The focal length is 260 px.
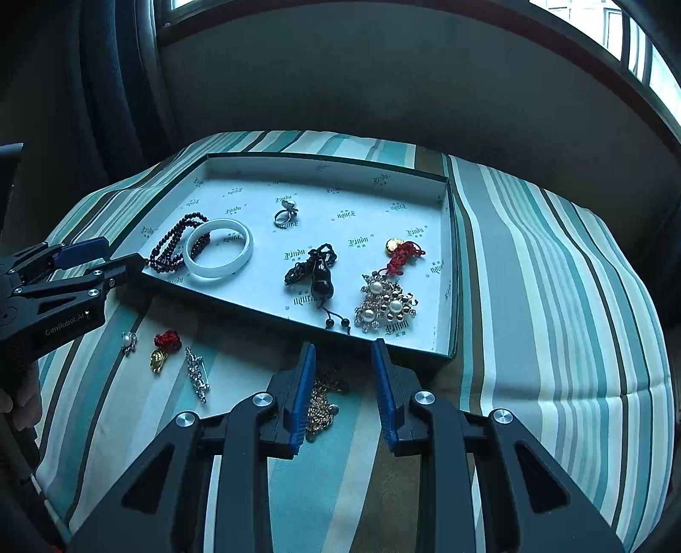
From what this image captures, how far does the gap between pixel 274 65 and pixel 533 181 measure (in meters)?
0.821

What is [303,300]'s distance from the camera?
202 mm

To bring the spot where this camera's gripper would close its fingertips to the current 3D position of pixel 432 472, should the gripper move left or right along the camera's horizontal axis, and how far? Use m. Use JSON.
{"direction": "right", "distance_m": 0.020}

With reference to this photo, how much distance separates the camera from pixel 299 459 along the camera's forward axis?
0.435 feet

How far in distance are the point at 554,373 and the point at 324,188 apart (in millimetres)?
311

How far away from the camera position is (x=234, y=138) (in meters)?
0.465

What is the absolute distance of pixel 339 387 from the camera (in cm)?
16.1

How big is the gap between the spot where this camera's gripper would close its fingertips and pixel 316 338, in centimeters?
3.7

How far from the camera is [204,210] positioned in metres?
0.276

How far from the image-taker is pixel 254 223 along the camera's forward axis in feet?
0.844

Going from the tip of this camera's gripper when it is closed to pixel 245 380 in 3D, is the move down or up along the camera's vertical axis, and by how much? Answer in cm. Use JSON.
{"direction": "down", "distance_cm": 2.9}

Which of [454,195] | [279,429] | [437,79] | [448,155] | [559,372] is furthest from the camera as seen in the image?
[437,79]

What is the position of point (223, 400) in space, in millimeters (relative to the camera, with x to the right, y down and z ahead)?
(-82, 79, 153)

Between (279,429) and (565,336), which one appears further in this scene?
(565,336)

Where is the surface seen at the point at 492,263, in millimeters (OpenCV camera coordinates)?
(150, -22, 232)

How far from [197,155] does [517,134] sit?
2.596ft

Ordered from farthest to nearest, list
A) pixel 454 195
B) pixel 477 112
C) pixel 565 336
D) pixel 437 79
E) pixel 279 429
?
pixel 477 112, pixel 437 79, pixel 454 195, pixel 565 336, pixel 279 429

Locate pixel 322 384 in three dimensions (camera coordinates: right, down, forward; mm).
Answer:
(-13, 64, 161)

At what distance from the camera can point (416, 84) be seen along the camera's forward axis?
0.493 m

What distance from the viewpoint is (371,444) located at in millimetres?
139

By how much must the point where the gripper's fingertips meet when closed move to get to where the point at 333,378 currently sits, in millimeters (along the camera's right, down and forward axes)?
(-7, 24, 34)

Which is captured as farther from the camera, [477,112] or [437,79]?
[477,112]

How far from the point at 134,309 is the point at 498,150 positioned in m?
0.837

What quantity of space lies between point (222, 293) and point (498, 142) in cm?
74.4

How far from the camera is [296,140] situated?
427mm

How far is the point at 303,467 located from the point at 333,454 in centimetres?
2.0

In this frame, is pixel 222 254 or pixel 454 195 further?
pixel 454 195
